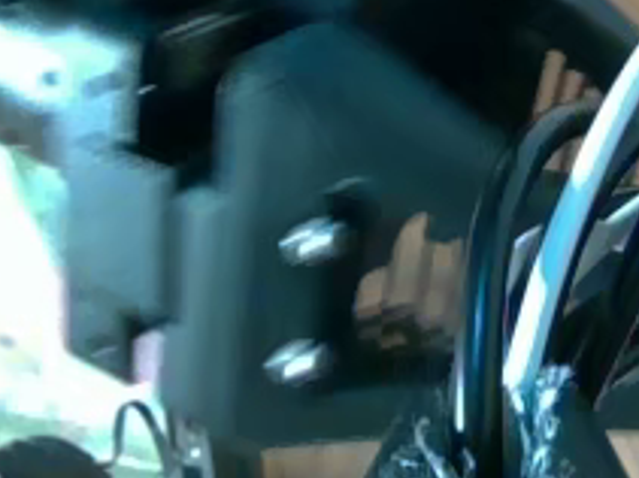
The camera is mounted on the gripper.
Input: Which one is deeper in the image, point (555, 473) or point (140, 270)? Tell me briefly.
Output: Point (140, 270).
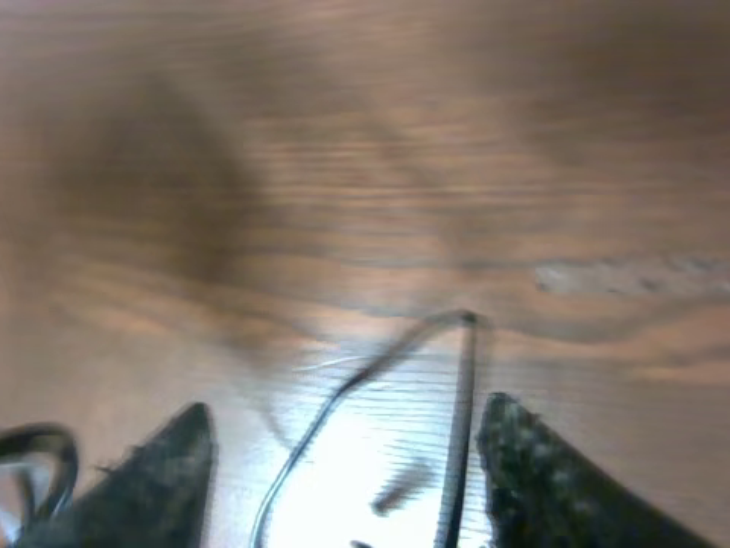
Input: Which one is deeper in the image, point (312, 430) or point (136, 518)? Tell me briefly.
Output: Point (312, 430).
